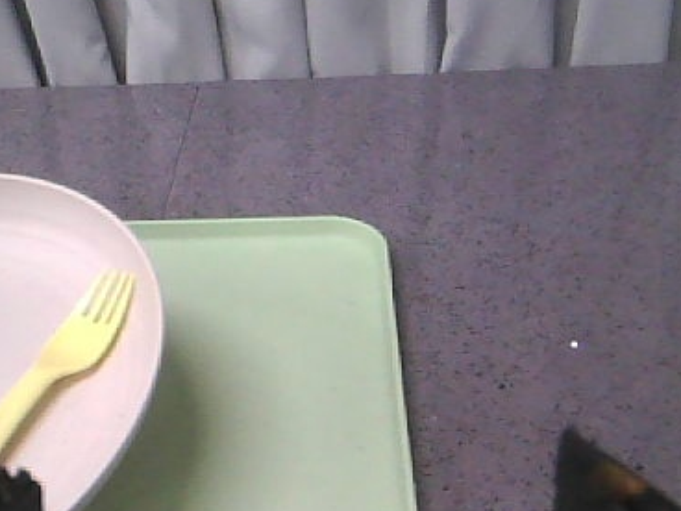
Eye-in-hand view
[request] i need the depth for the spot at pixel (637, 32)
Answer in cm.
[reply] It's 72.1 cm away.
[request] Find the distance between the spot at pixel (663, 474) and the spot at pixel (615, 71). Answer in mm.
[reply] About 411 mm apart.
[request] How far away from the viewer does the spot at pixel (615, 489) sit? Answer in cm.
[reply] Roughly 10.1 cm.
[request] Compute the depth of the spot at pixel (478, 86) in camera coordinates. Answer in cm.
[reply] Looks like 70.8 cm.
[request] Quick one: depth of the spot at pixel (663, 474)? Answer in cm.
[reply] Approximately 39.2 cm.
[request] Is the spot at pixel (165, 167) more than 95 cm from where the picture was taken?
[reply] No.
